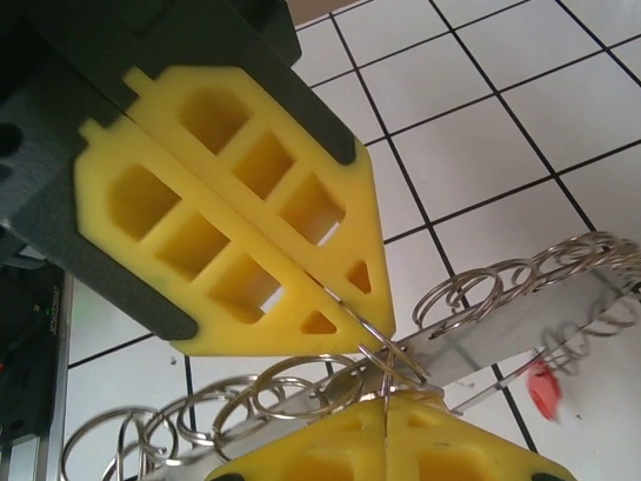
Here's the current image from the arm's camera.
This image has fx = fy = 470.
the red tag at pixel (545, 391) width across ... 0.017 m
